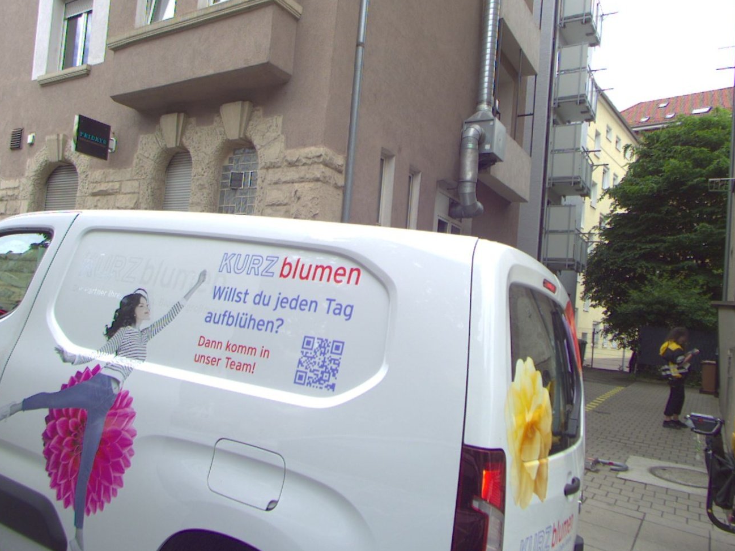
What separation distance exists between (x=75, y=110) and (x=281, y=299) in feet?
36.7

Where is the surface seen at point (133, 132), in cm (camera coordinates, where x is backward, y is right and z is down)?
(-996, -419, -244)

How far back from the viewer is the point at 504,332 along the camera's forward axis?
1.57m

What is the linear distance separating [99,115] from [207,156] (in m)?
3.20

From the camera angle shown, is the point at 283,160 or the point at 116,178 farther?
the point at 116,178

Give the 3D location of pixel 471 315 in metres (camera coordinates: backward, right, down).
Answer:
(-1.38, 0.25, 0.10)

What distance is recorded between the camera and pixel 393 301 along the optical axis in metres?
1.65

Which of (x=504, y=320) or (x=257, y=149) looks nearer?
(x=504, y=320)

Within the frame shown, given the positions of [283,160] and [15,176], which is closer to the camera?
[283,160]

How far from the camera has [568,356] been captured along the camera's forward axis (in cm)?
214

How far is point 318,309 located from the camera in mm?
1829

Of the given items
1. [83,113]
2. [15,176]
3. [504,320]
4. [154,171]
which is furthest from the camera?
[15,176]

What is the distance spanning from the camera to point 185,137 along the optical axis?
9.21m

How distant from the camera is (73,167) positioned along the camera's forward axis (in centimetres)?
1131

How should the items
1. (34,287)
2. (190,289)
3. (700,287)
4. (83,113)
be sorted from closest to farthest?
(190,289) → (34,287) → (83,113) → (700,287)

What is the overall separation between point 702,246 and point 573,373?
2136 cm

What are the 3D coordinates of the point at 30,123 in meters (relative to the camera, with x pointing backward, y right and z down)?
(-11.82, -7.17, -3.10)

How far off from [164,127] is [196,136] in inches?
28.8

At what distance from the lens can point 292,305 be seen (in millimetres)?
1740

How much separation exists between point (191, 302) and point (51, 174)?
11467 mm

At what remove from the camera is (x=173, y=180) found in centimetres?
968

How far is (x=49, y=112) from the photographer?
11.5m

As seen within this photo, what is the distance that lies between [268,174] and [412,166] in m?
2.87
